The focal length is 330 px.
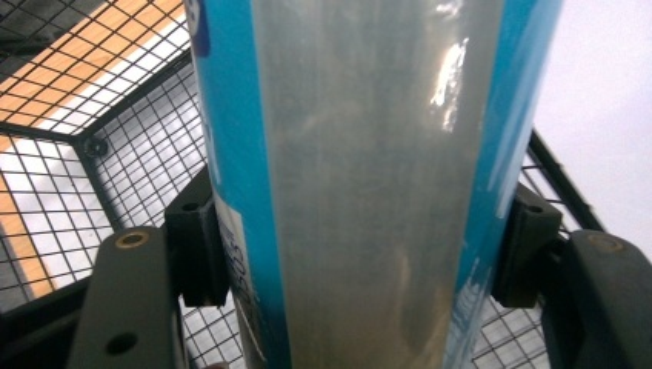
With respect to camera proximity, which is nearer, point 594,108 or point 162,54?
point 594,108

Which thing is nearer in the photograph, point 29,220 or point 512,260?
point 512,260

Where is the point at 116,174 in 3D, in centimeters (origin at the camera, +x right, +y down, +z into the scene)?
(-14.5, -0.7, 23.0)

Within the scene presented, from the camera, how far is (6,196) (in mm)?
230

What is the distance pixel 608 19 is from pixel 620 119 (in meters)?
0.053

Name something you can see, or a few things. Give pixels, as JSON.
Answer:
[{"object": "can", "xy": [369, 185]}]

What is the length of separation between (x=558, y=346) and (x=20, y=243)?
0.302m

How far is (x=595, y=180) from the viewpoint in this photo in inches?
6.90

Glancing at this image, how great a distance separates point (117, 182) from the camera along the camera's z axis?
0.755 feet

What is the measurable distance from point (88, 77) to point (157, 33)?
48mm

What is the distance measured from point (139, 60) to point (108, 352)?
0.225 meters

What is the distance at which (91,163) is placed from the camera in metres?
0.232

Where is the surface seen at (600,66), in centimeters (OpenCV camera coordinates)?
(14.5, -6.2, 17.5)

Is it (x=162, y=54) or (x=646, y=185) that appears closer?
(x=646, y=185)

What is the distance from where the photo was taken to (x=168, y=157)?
0.227 meters

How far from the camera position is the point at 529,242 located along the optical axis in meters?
0.076

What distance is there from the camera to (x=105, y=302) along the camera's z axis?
56mm

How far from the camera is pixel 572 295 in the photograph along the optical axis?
6.6cm
